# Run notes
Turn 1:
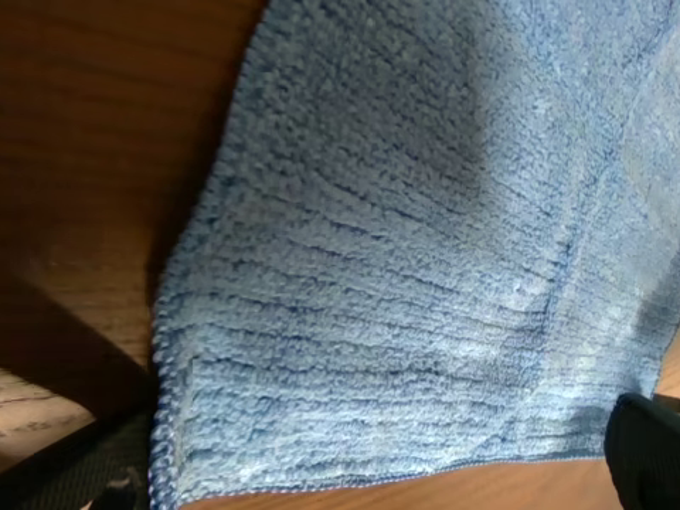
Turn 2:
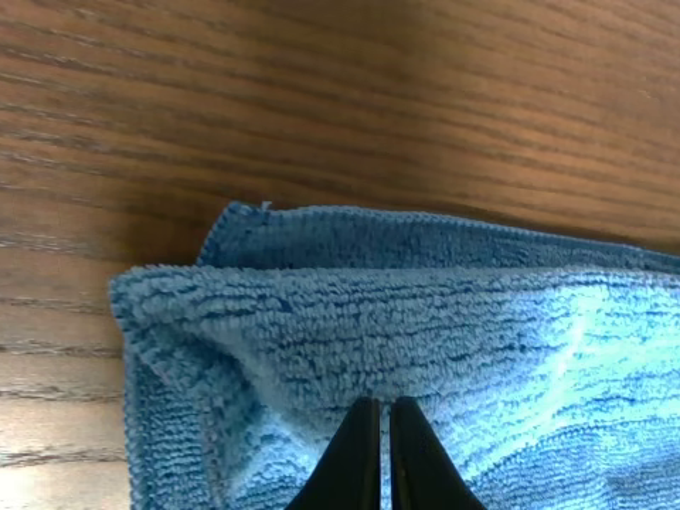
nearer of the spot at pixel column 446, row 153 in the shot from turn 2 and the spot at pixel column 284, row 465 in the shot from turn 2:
the spot at pixel column 284, row 465 in the shot from turn 2
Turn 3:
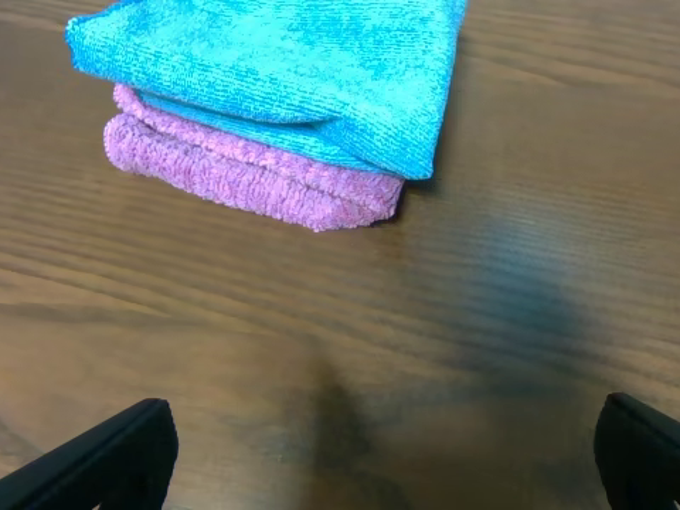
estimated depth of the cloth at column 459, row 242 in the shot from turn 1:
14 cm
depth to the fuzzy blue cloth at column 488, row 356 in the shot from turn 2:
12 cm
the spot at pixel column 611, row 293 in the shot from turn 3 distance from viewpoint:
19 cm
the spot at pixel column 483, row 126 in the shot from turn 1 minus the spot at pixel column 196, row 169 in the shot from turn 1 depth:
4 cm
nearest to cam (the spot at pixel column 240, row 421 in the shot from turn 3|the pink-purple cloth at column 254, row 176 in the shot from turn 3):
the spot at pixel column 240, row 421 in the shot from turn 3
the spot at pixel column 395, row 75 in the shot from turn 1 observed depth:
11 cm
